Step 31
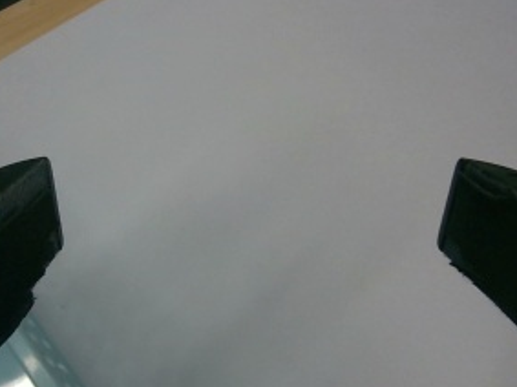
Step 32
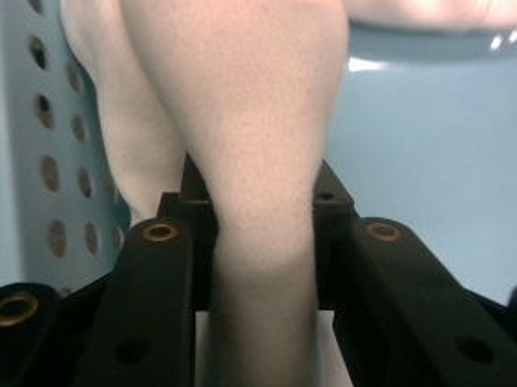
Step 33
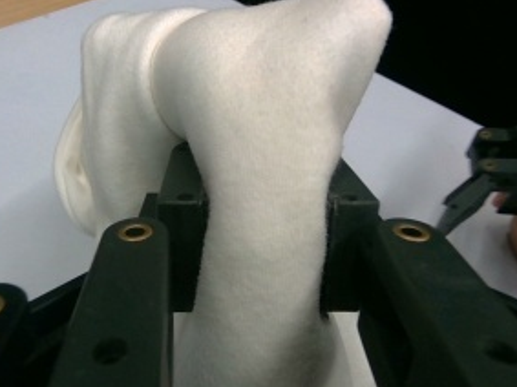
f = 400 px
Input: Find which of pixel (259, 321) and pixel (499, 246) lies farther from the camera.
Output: pixel (499, 246)
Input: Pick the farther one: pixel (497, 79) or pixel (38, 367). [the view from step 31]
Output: pixel (497, 79)
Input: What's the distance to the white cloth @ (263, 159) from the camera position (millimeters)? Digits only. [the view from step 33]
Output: 80
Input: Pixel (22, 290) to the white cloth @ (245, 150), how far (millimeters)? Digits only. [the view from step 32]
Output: 46
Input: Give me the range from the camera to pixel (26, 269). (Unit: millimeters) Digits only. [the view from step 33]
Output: 193
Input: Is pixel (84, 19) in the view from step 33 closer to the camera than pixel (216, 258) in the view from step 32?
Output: Nope
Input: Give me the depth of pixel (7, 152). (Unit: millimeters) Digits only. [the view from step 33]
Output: 234
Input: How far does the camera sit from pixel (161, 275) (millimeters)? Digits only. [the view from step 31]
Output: 229
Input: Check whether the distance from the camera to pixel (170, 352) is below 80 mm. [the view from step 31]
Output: Nope
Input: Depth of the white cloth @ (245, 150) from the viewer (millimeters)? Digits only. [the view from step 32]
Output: 78
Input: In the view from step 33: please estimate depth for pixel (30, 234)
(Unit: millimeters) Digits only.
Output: 205
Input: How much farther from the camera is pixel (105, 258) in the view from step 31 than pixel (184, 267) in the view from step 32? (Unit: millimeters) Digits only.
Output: 166
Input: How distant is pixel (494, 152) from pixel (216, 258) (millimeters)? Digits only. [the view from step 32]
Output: 129
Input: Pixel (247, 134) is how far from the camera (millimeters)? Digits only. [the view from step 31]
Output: 286
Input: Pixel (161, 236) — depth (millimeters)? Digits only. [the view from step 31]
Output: 242
